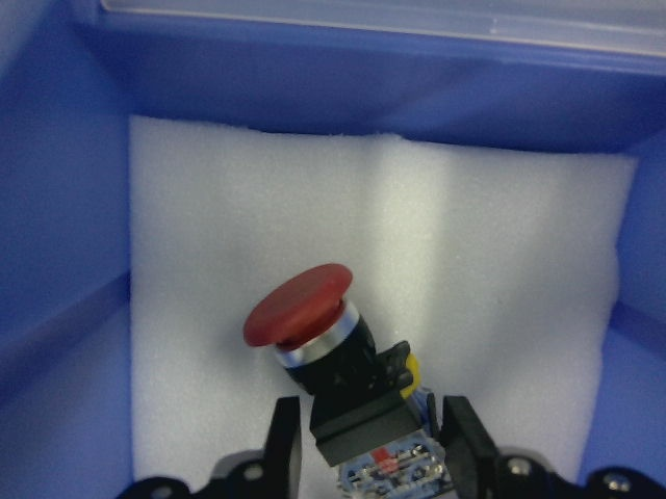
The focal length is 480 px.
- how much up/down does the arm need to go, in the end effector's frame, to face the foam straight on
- The foam is 5.6 centimetres up.
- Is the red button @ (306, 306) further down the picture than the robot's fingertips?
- No.
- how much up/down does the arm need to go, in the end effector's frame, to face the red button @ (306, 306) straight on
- The red button @ (306, 306) is 4.2 centimetres up.
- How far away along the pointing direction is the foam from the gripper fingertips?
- 1.7 centimetres from the fingertips.
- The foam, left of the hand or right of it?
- It's right for the foam.
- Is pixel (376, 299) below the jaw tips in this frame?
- No.
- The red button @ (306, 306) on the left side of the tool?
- Yes
